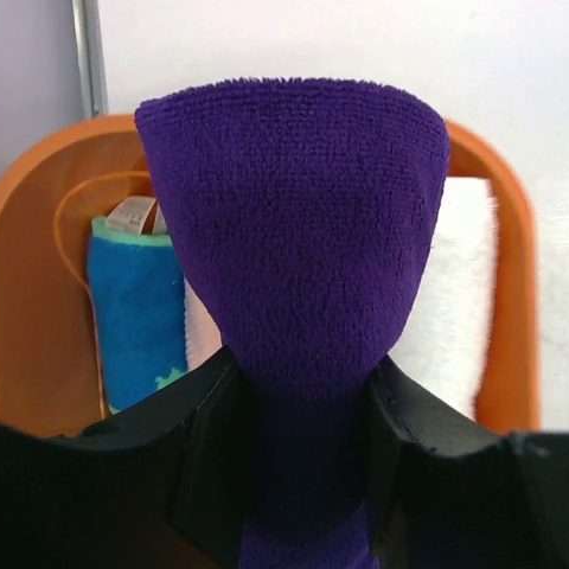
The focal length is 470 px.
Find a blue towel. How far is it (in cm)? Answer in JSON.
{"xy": [134, 272], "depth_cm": 29.0}
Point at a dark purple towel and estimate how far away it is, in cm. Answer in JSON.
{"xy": [298, 186], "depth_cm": 9.3}
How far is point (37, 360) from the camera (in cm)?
25.1
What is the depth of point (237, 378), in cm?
10.8
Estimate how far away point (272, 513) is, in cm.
11.8
